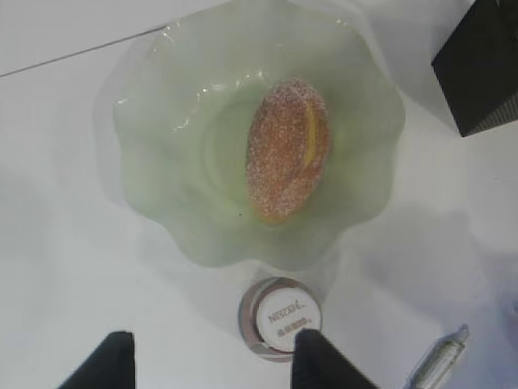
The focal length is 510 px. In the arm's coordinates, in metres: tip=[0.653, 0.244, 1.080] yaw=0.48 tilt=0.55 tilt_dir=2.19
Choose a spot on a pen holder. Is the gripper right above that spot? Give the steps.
Pen holder: at (484, 67)
Spot straight below the gripper: (237, 337)
Error right in the picture ≈ 0.176 m
Error up in the picture ≈ 0.193 m
Picture right, in the arm's axes = (cos(yaw), sin(yaw)) = (cos(0.48), sin(0.48)) = (0.887, 0.462)
Picture up, in the arm's axes = (-sin(yaw), cos(yaw)) = (-0.462, 0.887)
Move = error right · picture right + error up · picture up = 0.176 · (0.887, 0.462) + 0.193 · (-0.462, 0.887) = (0.067, 0.253) m
New position = tip + move = (0.653, 0.244) + (0.067, 0.253) = (0.720, 0.497) m
Length of the move = √(0.067² + 0.253²) = 0.262 m
Lined up (within 0.02 m)? 0.262 ≥ 0.02, so no
